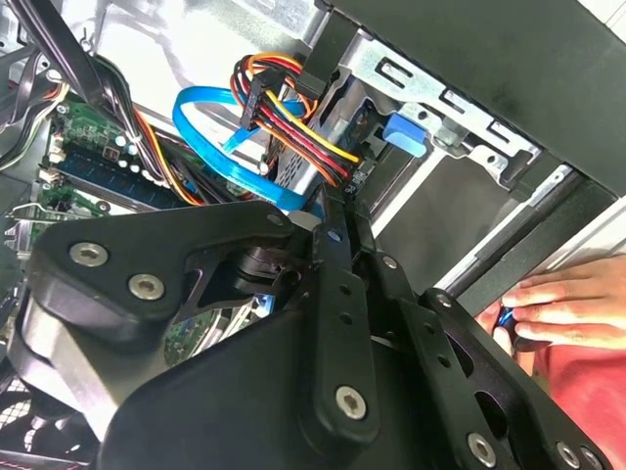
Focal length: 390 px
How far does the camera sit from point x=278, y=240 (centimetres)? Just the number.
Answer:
10.9
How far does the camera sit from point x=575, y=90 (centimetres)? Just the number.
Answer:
12.4
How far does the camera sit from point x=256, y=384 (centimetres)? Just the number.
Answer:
6.9
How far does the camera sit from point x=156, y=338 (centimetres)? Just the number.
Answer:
7.2
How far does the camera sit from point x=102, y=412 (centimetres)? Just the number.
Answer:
6.6
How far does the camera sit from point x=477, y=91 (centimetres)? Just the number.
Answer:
12.3
